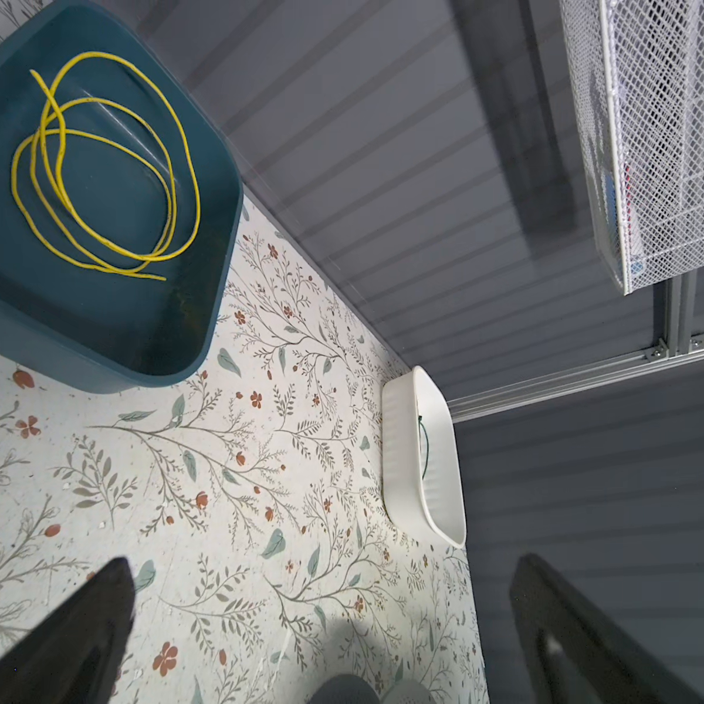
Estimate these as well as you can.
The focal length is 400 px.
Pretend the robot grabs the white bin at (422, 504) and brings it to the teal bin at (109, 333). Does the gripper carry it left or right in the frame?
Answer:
left
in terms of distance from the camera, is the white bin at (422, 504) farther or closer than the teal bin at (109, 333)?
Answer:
farther
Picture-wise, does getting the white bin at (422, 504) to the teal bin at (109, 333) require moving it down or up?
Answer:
up
